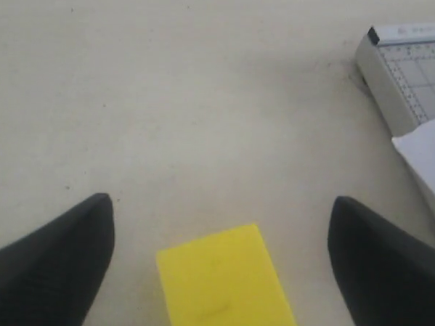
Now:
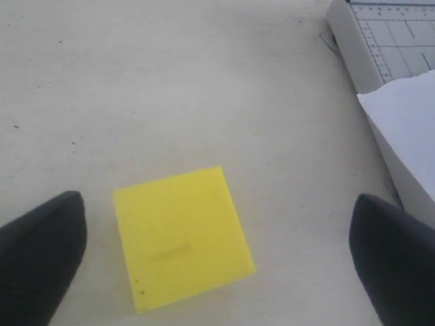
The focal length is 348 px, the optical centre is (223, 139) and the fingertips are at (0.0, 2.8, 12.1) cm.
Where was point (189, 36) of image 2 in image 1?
[221, 89]
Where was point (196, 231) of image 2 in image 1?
[235, 290]
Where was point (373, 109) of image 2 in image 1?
[410, 153]
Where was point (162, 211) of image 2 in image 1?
[202, 272]
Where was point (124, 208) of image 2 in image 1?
[167, 271]
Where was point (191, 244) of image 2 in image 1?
[232, 305]
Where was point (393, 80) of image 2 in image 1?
[428, 121]
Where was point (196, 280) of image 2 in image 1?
out of view
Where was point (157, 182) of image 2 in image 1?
[197, 244]
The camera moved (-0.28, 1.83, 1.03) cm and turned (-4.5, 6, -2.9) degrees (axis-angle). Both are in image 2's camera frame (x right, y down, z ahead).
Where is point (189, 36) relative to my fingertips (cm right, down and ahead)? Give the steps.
Same point in image 1: (221, 89)
Lens distortion: small
With the camera's turn undone = (221, 89) rotated by (4.5, -6, 2.9) degrees = (187, 59)
Parallax in y = 59 − 36 = 23 px
Pixels from centre = 59 − 139 = -80 px
Depth = (focal length × move down − pixels from centre × move ahead) / parallax = (348 × 1.83 − (-80) × 1.03) / 23 = (636.84 − (-82.4)) / 23 = 719.24 / 23 = 31.3 cm
Right of the camera = (x − centre x) × depth / focal length = (189 − 223) × 31.3 / 348 = -3.1 cm
Down from the camera = (y − centre y) × depth / focal length = (36 − 139) × 31.3 / 348 = -9.3 cm
Offset = (right, down, depth) − fingertips = (-3.1, -9.3, 31.3) − (0.0, 2.8, 12.1) = (-3.1, -12.1, 19.2) cm
Is that point where the fingertips would close? no
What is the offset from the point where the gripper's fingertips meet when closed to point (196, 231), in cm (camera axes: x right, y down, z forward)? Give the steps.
Same point in image 1: (235, 290)
Lens distortion: small
With the camera's turn undone = (235, 290) rotated by (4.5, -6, 2.9) degrees = (192, 258)
Parallax in y = 258 − 231 = 27 px
Pixels from centre = 258 − 139 = 119 px
Depth = (focal length × move down − pixels from centre × move ahead) / parallax = (348 × 1.83 − 119 × 1.03) / 27 = (636.84 − 122.57) / 27 = 514.27 / 27 = 19.0 cm
Right of the camera = (x − centre x) × depth / focal length = (196 − 223) × 19.0 / 348 = -1.5 cm
Down from the camera = (y − centre y) × depth / focal length = (231 − 139) × 19.0 / 348 = 5.0 cm
Offset = (right, down, depth) − fingertips = (-1.5, 5.0, 19.0) − (0.0, 2.8, 12.1) = (-1.5, 2.2, 6.9) cm
Is that point where the fingertips would close? no
